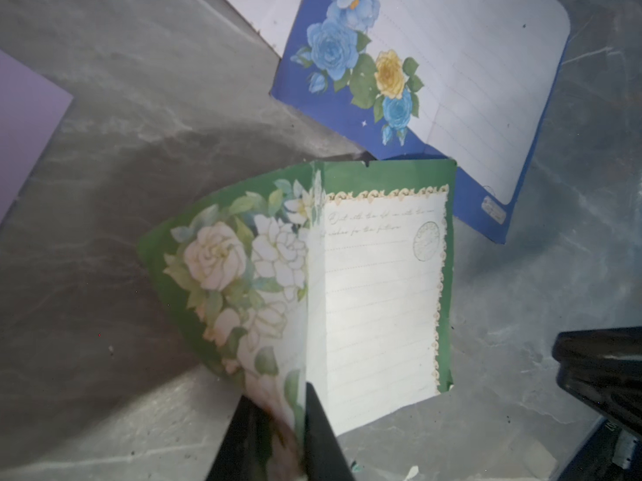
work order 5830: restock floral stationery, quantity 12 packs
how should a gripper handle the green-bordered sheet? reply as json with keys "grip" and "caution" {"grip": "light pinch", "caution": "move slowly so it doesn't tear or crease more"}
Camera distance of the letter at (378, 293) (cm)? Answer in JSON. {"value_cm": 15.1}
depth from camera for the spot at (559, 36)
I need it in cm. Answer in JSON. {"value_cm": 20.1}
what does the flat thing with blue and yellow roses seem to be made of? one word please paper
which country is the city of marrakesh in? morocco
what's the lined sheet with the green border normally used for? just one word writing
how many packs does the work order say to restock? it says to restock 12 packs.
